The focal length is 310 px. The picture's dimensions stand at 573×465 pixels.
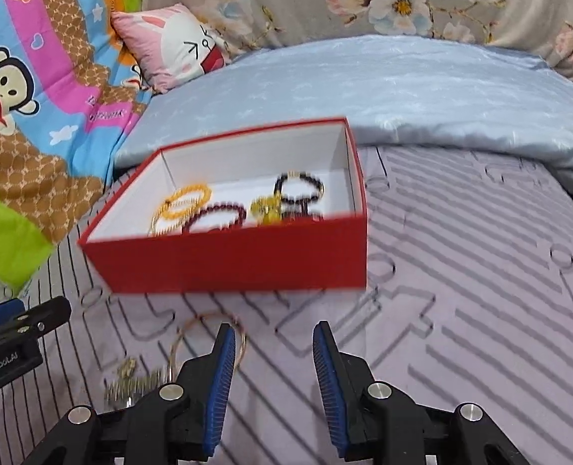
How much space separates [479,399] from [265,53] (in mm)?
1100

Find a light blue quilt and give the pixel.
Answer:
[422, 91]

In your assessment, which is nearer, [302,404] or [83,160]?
[302,404]

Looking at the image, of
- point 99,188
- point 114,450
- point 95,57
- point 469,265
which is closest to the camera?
point 114,450

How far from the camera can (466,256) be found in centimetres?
22.2

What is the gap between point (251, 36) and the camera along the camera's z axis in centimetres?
101.4

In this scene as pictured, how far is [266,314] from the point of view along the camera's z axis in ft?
0.710

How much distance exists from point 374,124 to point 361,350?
0.966 feet

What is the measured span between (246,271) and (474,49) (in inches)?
44.14

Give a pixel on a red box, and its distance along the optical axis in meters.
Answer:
(232, 261), 0.211 meters

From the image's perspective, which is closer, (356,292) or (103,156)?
(356,292)

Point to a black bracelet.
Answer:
[299, 188]

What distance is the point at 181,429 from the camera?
0.206 ft

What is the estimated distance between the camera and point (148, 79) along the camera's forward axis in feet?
2.740

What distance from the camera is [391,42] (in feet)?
2.797

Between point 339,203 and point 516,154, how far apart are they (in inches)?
10.84

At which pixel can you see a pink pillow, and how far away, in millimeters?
(172, 46), 819 millimeters

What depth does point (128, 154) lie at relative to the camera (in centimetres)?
47.6

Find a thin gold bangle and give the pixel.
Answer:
[212, 341]

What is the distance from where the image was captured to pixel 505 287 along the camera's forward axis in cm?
19.0

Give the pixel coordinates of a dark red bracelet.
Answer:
(217, 217)

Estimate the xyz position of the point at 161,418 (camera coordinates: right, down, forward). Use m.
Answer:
(-0.030, 0.045, 0.062)

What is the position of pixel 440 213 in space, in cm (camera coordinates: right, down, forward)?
(14.5, -2.0, 26.7)
